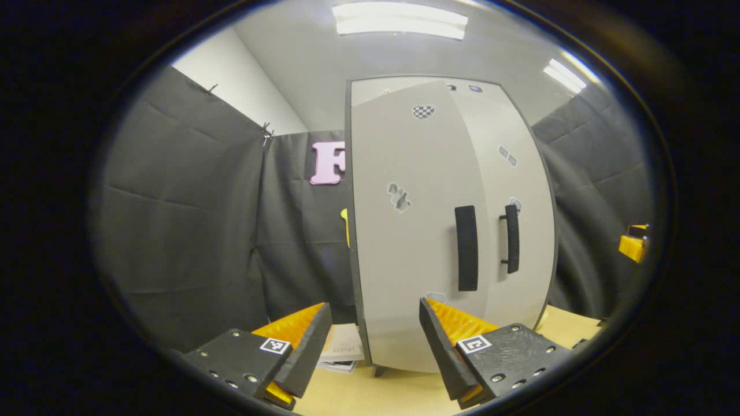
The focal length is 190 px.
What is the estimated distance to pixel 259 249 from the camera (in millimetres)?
914

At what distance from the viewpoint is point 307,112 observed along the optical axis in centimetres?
263.5

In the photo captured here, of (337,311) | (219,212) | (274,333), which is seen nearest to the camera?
(274,333)

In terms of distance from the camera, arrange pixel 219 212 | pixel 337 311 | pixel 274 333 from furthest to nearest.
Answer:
pixel 337 311, pixel 219 212, pixel 274 333

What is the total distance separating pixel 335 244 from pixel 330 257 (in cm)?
9.0

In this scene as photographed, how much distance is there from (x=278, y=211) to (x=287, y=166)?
1.132ft

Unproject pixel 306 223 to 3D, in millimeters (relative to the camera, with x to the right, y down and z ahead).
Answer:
(-367, 81, 1017)

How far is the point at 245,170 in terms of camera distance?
2.951 ft

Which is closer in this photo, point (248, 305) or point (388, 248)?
point (388, 248)

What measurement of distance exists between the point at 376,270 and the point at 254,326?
0.921 metres

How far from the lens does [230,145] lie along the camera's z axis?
764mm

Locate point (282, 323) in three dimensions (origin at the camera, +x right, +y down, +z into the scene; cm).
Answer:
(-6.0, 8.8, 9.4)

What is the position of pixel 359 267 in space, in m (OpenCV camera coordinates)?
(-0.021, 0.134, 0.367)

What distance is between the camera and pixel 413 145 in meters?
0.338

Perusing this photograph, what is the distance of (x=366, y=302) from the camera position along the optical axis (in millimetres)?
346

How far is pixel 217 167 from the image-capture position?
0.679m

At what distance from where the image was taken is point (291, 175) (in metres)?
1.086

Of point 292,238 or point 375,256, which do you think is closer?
point 375,256

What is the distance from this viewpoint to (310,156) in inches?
45.39

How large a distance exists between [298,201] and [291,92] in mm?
2380

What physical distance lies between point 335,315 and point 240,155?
1201 mm

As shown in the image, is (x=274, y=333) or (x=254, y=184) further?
(x=254, y=184)

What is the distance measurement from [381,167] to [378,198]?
0.075 metres
